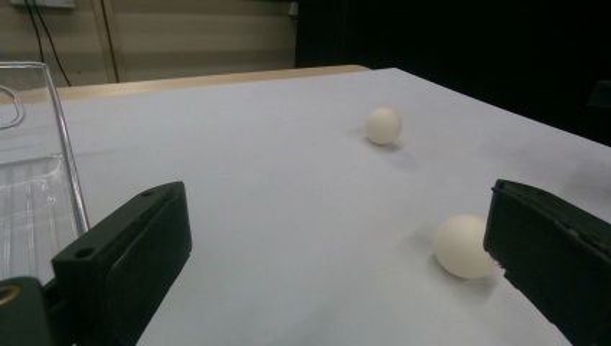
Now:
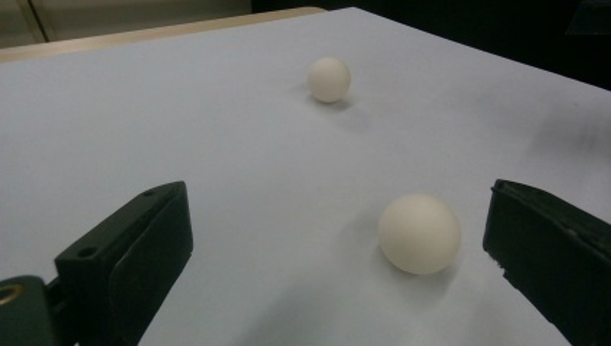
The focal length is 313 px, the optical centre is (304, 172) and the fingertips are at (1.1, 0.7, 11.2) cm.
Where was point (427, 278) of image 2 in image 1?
[474, 284]
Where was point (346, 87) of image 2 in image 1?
[397, 133]
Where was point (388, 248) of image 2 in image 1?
[442, 255]
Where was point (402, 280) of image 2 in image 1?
[453, 283]
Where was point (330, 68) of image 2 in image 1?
[387, 116]
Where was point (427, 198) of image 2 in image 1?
[475, 217]
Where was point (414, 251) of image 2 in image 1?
[465, 257]
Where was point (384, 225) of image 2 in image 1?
[437, 237]
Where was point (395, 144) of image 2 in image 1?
[442, 182]
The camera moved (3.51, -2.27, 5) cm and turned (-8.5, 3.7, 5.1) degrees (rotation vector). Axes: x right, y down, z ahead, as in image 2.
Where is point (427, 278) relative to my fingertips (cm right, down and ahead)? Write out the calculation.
Same point in image 1: (474, 284)
Lens distortion: small
With the camera's turn undone = (474, 284) rotated by (8.5, -3.7, -5.1) degrees = (450, 218)
Shift in y = 218 − 278 = -60 px
Pixels from centre = 218 − 172 = 46 px
Depth = (focal length × move down − pixels from centre × move ahead) ÷ shift = (313 × (-2.27) − 46 × 5) ÷ (-60) = (-710.51 − 230) ÷ (-60) = -940.51 ÷ (-60) = 15.7 cm
Right of the camera = (x − centre x) × depth ÷ focal length = (427 − 304) × 15.7 ÷ 313 = 6.2 cm
Down from the camera = (y − centre y) × depth ÷ focal length = (278 − 172) × 15.7 ÷ 313 = 5.3 cm
Offset = (right, down, depth) − fingertips = (6.2, 5.3, 15.7) − (1.1, 0.7, 11.2) = (5.1, 4.6, 4.5) cm
Between the fingers? no
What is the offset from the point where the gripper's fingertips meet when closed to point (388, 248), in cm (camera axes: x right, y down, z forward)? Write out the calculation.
Same point in image 1: (442, 255)
Lens distortion: small
With the camera's turn undone = (442, 255) rotated by (8.5, -3.7, -5.1) degrees = (420, 194)
Shift in y = 194 − 248 = -54 px
Pixels from centre = 194 − 172 = 22 px
Depth = (focal length × move down − pixels from centre × move ahead) ÷ shift = (313 × (-2.27) − 22 × 5) ÷ (-54) = (-710.51 − 110) ÷ (-54) = -820.51 ÷ (-54) = 15.2 cm
Right of the camera = (x − centre x) × depth ÷ focal length = (388 − 304) × 15.2 ÷ 313 = 4.1 cm
Down from the camera = (y − centre y) × depth ÷ focal length = (248 − 172) × 15.2 ÷ 313 = 3.7 cm
Offset = (right, down, depth) − fingertips = (4.1, 3.7, 15.2) − (1.1, 0.7, 11.2) = (3.0, 3.0, 4.0) cm
Between the fingers? no
